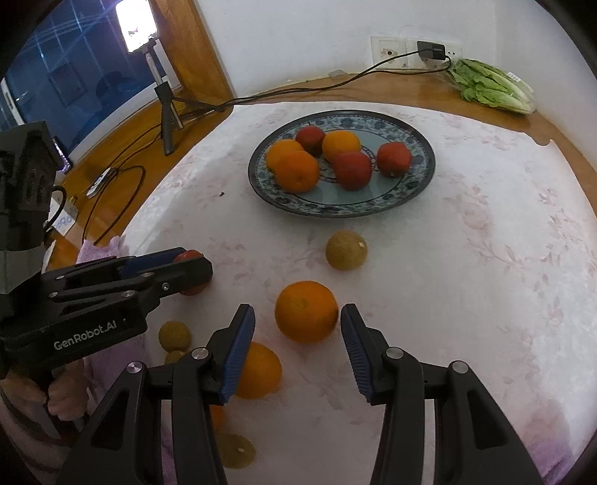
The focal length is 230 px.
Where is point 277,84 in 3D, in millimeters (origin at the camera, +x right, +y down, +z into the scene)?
(-49, -378, 417)

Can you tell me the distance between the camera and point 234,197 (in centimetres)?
21.7

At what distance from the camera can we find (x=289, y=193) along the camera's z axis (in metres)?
0.19

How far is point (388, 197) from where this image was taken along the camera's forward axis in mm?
166

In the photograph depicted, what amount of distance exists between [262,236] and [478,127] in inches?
12.77

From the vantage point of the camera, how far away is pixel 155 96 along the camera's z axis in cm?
40.2

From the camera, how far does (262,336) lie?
139 millimetres

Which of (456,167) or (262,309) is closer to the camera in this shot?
(262,309)

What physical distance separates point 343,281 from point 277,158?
0.12 metres

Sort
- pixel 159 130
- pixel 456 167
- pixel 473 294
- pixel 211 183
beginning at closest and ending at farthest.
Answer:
pixel 473 294, pixel 456 167, pixel 211 183, pixel 159 130

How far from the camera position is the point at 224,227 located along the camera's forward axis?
7.77 inches

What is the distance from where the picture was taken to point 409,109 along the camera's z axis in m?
0.26

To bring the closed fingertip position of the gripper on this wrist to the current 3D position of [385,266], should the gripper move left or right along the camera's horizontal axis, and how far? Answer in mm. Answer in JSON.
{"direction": "right", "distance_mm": 57}

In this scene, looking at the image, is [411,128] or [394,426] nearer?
[394,426]

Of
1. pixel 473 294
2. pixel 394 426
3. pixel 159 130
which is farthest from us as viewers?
pixel 159 130

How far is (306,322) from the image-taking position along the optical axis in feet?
0.36

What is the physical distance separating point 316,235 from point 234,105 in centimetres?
37.4

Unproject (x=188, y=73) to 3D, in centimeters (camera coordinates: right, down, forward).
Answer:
(-23.9, -38.2, 33.8)

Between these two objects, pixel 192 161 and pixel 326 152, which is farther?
pixel 192 161

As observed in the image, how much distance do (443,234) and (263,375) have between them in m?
0.15

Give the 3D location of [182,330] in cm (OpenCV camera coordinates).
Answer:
(-8.1, 5.5, 13.7)

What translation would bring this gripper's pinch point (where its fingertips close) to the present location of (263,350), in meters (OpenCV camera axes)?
(-0.020, 0.016, -0.017)

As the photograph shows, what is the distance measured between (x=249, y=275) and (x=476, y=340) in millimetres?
163

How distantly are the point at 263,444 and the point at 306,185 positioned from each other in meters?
0.19

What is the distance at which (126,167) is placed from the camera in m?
0.41

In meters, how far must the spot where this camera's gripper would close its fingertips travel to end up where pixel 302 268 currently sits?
0.04

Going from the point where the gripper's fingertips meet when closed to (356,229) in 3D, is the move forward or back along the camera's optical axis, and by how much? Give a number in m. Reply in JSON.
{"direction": "forward", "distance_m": 0.037}
